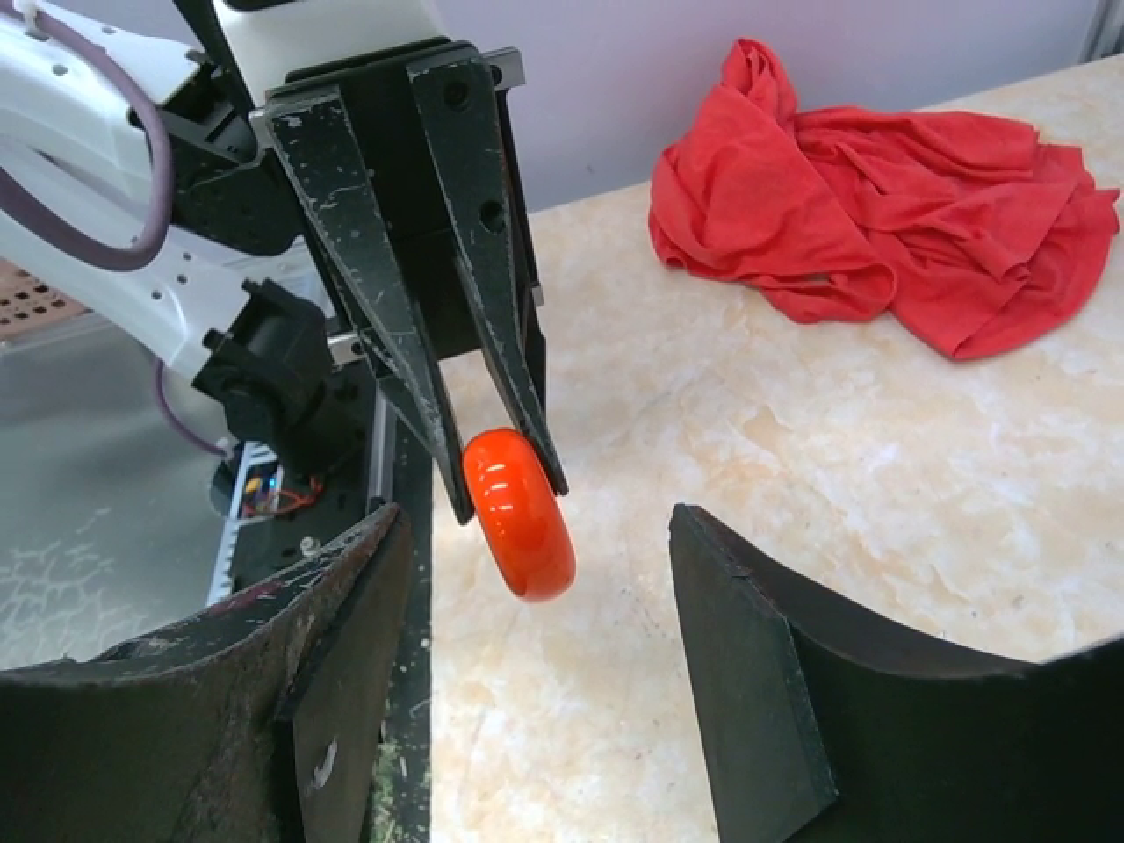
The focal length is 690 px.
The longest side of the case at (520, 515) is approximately 48 mm.
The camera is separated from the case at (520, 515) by 175 mm.
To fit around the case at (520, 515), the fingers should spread 20 mm.
